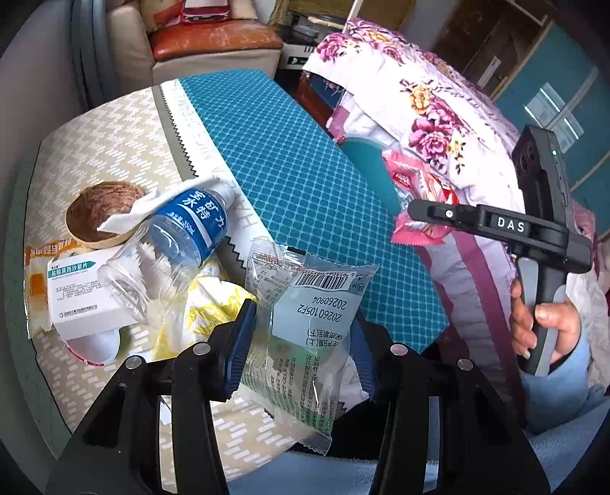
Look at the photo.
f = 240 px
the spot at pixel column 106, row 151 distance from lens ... 24 cm.
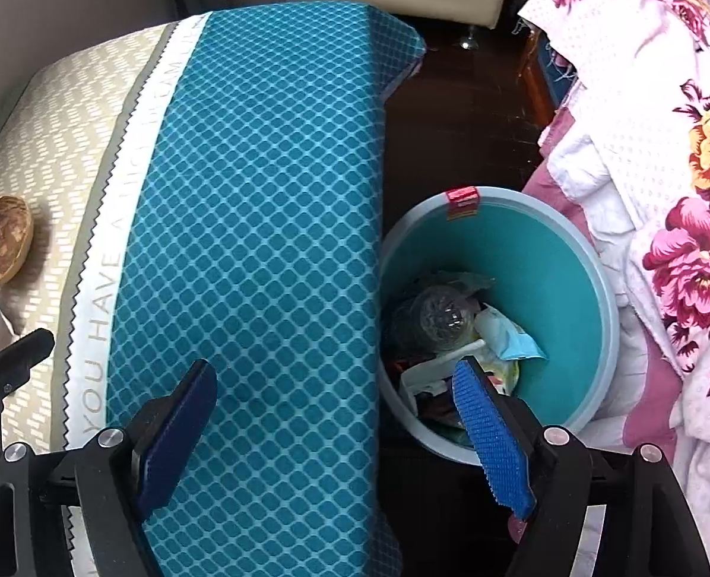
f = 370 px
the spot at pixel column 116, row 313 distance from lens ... 22 cm.
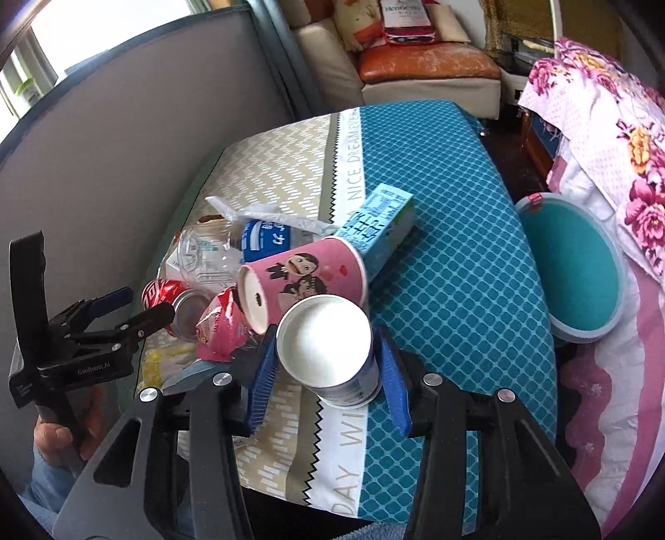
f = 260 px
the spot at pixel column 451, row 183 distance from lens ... 28 cm.
